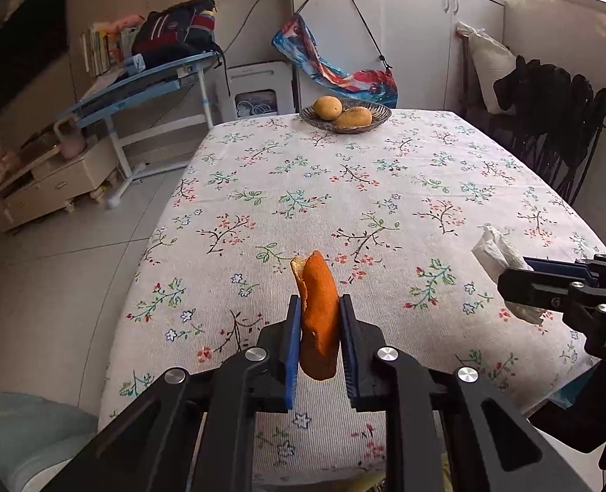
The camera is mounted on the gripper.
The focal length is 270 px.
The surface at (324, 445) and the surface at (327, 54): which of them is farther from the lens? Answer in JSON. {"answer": "surface at (327, 54)"}
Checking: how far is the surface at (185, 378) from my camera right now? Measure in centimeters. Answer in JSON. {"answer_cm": 6.6}
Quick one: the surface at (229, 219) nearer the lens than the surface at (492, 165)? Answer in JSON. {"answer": true}
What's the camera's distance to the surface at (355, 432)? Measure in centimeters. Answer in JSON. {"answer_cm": 10.5}
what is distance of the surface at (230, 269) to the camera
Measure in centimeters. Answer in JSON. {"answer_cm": 19.4}
